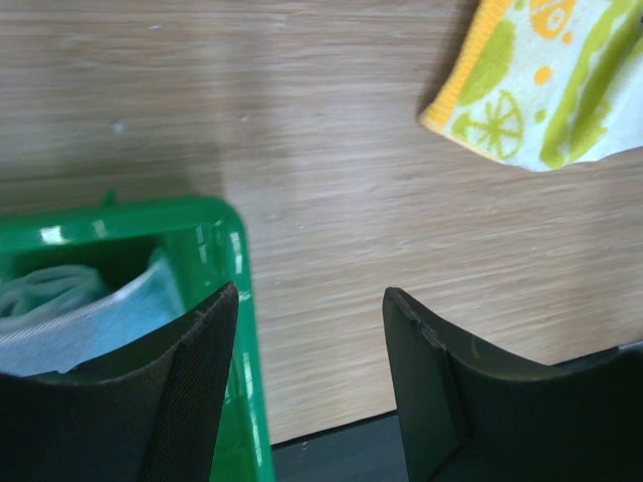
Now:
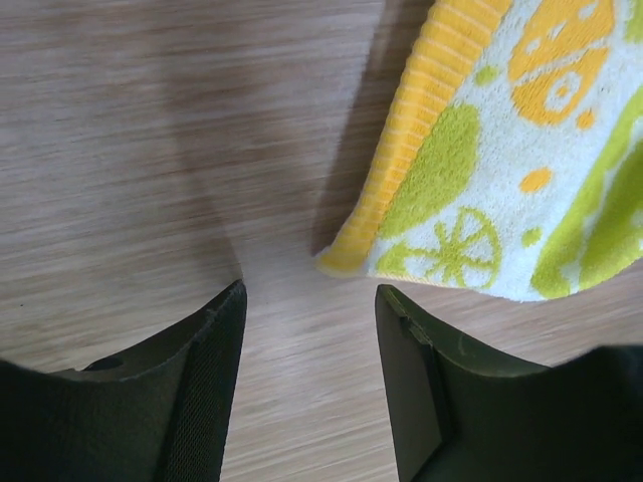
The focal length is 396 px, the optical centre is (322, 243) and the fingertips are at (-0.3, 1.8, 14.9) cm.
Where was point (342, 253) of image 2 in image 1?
[433, 117]
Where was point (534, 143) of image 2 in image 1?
[542, 49]
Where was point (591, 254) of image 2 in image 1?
[574, 138]
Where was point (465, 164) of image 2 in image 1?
[506, 58]
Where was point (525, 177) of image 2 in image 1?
[537, 71]
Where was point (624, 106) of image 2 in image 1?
[586, 36]
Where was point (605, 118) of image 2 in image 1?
[576, 39]
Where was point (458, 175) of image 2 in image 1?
[502, 65]
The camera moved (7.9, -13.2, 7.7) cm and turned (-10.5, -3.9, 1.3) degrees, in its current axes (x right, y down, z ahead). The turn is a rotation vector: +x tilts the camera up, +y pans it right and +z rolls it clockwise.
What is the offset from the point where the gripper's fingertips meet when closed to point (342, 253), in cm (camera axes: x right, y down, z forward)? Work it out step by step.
Same point in image 1: (433, 117)
Lens distortion: small
Corrected for the turn = (433, 117) rotated by (10.5, 3.9, -1.3) degrees = (469, 24)
Shift in y = 24 - 253 = -229 px
Pixels from centre = 24 - 243 = -219 px
Depth = (focal length * move down - pixels from centre * move ahead) / shift = (396 * (-13.2) - (-219) * 7.7) / (-229) = (-5227.2 - (-1686.3)) / (-229) = -3540.9 / (-229) = 15.5 cm
Right of the camera = (x - centre x) * depth / focal length = (342 - 322) * 15.5 / 396 = 0.8 cm
Down from the camera = (y - centre y) * depth / focal length = (253 - 243) * 15.5 / 396 = 0.4 cm
Offset = (right, down, depth) - fingertips = (0.8, 0.4, 15.5) - (-0.3, 1.8, 14.9) = (1.1, -1.4, 0.6) cm
Between the fingers? maybe
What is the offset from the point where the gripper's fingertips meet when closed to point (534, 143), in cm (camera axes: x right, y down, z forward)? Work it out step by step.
Same point in image 1: (542, 49)
Lens distortion: small
Corrected for the turn = (542, 49) rotated by (10.5, 3.9, -1.3) degrees = (603, -70)
Shift in y = -70 - 143 = -213 px
Pixels from centre = -70 - 243 = -313 px
Depth = (focal length * move down - pixels from centre * move ahead) / shift = (396 * (-13.2) - (-313) * 7.7) / (-213) = (-5227.2 - (-2410.1)) / (-213) = -2817.1 / (-213) = 13.2 cm
Right of the camera = (x - centre x) * depth / focal length = (534 - 322) * 13.2 / 396 = 7.1 cm
Down from the camera = (y - centre y) * depth / focal length = (143 - 243) * 13.2 / 396 = -3.3 cm
Offset = (right, down, depth) - fingertips = (7.1, -3.3, 13.2) - (-0.3, 1.8, 14.9) = (7.4, -5.1, -1.7) cm
Between the fingers? no
